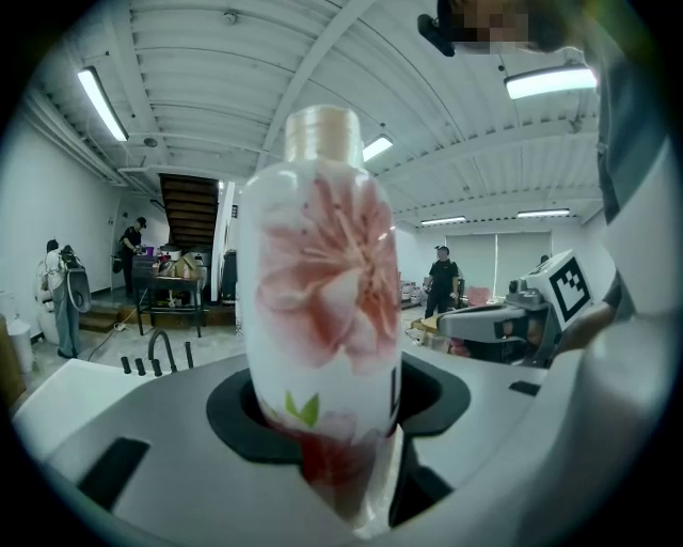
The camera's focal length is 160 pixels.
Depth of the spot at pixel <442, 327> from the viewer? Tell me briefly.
19 cm from the camera.
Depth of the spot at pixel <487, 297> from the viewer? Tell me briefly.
402 cm from the camera.
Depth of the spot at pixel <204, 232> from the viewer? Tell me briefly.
327 cm from the camera.
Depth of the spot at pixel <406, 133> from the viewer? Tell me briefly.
157 cm from the camera.
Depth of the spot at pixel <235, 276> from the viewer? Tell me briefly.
268 cm from the camera.
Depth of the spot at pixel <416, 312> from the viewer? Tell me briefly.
455 cm from the camera.
